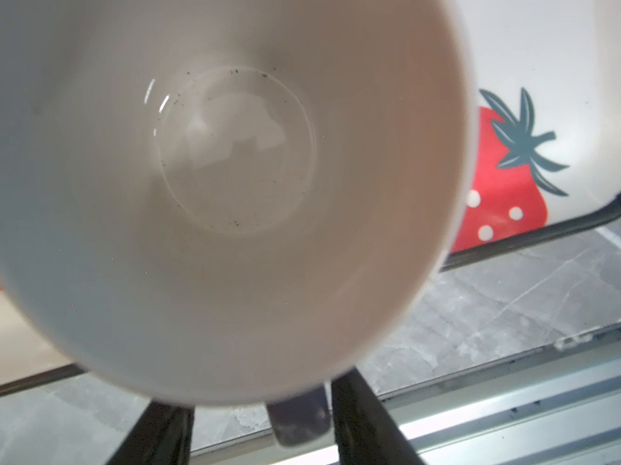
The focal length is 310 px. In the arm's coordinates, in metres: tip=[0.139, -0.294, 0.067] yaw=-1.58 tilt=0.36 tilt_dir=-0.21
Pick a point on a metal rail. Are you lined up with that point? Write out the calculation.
Metal rail: at (507, 420)
Going straight down, the gripper lands at: (253, 296)
Error right in the picture ≈ 0.139 m
Error up in the picture ≈ -0.073 m
Picture right, in the arm's axes = (cos(yaw), sin(yaw)) = (cos(-1.58), sin(-1.58)) = (-0.009, -1.000)
Picture up, in the arm's axes = (-sin(yaw), cos(yaw)) = (1.000, -0.009)
Move = error right · picture right + error up · picture up = 0.139 · (-0.009, -1.000) + (-0.073) · (1.000, -0.009) = (-0.074, -0.138) m
Target = tip + move = (0.139, -0.294) + (-0.074, -0.138) = (0.065, -0.432) m
Distance to move = √((-0.074)² + (-0.138)²) = 0.157 m
Lined up (within 0.02 m)? 0.157 ≥ 0.02, so no
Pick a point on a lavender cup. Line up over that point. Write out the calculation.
Lavender cup: at (206, 153)
Going straight down, the gripper lands at: (253, 296)
Error right in the picture ≈ -0.020 m
Error up in the picture ≈ 0.063 m
Picture right, in the arm's axes = (cos(yaw), sin(yaw)) = (cos(-1.58), sin(-1.58)) = (-0.009, -1.000)
Picture up, in the arm's axes = (-sin(yaw), cos(yaw)) = (1.000, -0.009)
Move = error right · picture right + error up · picture up = -0.020 · (-0.009, -1.000) + 0.063 · (1.000, -0.009) = (0.063, 0.019) m
Target = tip + move = (0.139, -0.294) + (0.063, 0.019) = (0.202, -0.275) m
Distance to move = √(0.063² + 0.019²) = 0.066 m
Lined up before the move (within 0.02 m)? 0.066 ≥ 0.02, so no
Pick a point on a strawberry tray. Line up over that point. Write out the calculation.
Strawberry tray: at (554, 18)
Going straight down, the gripper lands at: (253, 296)
Error right in the picture ≈ 0.131 m
Error up in the picture ≈ 0.116 m
Picture right, in the arm's axes = (cos(yaw), sin(yaw)) = (cos(-1.58), sin(-1.58)) = (-0.009, -1.000)
Picture up, in the arm's axes = (-sin(yaw), cos(yaw)) = (1.000, -0.009)
Move = error right · picture right + error up · picture up = 0.131 · (-0.009, -1.000) + 0.116 · (1.000, -0.009) = (0.115, -0.132) m
Target = tip + move = (0.139, -0.294) + (0.115, -0.132) = (0.254, -0.426) m
Distance to move = √(0.115² + (-0.132)²) = 0.175 m
Lined up before the move (within 0.02 m)? 0.175 ≥ 0.02, so no
